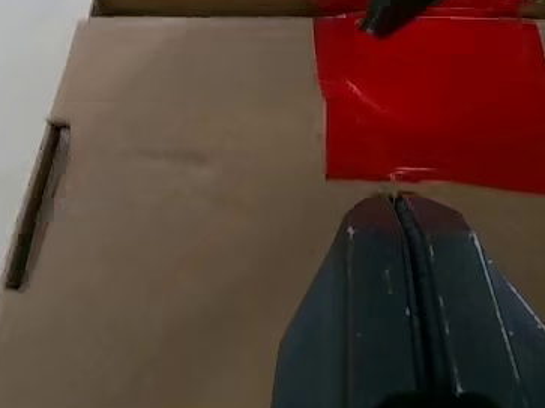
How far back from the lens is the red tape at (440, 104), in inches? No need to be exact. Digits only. 4
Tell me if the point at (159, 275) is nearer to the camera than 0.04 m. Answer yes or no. No.
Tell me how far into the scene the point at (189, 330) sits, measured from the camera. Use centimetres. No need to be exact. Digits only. 10
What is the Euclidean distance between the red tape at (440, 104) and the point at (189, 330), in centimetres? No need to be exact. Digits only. 6
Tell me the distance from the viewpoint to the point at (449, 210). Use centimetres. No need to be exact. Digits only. 8
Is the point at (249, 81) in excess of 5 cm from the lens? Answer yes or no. Yes.
